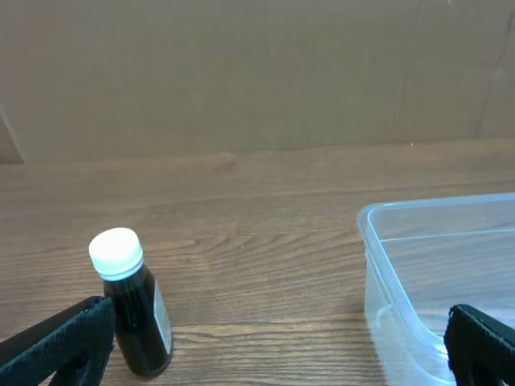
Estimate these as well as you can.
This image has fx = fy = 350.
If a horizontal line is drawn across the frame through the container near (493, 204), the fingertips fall below it.
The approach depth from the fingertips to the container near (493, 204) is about 17 cm.
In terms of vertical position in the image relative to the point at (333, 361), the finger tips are further up.
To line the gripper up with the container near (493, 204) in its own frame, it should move 17 cm right and 6 cm down.
